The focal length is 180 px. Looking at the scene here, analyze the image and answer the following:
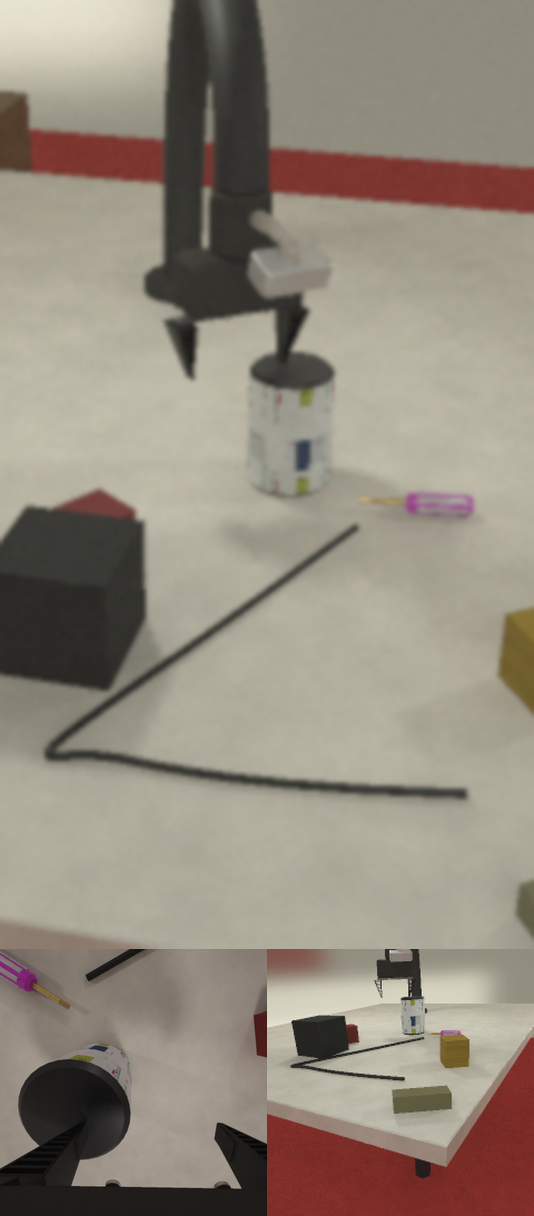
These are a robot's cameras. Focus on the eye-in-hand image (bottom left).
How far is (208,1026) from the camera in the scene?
20.1 centimetres

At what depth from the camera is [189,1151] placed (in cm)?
25.4

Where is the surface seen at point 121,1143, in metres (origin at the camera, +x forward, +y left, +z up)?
(0.249, 0.017, -0.086)

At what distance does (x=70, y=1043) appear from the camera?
20.6cm

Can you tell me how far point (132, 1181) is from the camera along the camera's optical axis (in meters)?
0.270

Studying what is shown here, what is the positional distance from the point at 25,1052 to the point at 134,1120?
159 millimetres

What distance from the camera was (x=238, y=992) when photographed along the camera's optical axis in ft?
0.625

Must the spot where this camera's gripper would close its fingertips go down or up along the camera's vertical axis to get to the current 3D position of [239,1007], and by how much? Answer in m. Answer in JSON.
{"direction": "up", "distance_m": 0.114}

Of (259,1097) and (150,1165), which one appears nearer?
(259,1097)

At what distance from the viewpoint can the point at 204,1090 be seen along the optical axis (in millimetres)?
225

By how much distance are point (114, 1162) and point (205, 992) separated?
0.250m

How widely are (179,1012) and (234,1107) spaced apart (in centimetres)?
14.4

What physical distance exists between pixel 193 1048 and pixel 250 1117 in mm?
125

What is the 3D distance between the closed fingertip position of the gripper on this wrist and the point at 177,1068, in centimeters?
12.2

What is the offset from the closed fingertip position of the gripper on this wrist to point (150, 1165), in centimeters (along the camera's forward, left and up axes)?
(14.9, -1.3, -9.3)

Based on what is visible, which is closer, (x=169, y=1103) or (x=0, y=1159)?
(x=169, y=1103)

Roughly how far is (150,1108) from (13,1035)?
0.186 meters

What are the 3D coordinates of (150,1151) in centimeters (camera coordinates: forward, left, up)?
(25.4, -2.4, -10.0)

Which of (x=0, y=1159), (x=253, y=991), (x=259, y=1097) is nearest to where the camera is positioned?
(x=253, y=991)

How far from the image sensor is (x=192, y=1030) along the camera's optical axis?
20.2cm

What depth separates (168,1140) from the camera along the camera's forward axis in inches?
9.76

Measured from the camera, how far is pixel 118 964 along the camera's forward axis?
0.182m

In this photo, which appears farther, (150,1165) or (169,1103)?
(150,1165)

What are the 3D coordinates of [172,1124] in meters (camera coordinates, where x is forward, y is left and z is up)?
(0.240, -0.054, -0.058)

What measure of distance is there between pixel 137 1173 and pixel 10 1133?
19.0 centimetres

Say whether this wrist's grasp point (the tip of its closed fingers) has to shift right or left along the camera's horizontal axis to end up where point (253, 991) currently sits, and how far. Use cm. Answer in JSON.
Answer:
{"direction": "right", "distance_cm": 11.9}

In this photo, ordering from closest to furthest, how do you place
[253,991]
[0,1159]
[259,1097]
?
1. [253,991]
2. [259,1097]
3. [0,1159]
